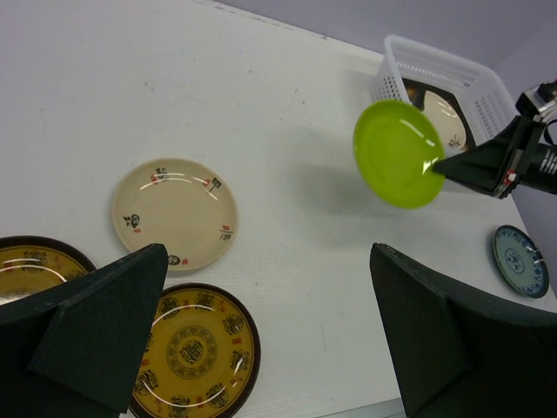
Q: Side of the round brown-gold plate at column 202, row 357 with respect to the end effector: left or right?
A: Left.
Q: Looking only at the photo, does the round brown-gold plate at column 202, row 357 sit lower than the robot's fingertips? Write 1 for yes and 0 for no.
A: 1.
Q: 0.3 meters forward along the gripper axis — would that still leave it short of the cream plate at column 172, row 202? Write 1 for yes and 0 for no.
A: 0
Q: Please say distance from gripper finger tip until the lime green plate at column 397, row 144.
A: Approximately 0.372 meters.
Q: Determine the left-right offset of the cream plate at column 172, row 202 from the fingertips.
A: 0.130 meters to the left.
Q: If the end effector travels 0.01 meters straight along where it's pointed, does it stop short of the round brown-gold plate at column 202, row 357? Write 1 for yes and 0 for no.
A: 1
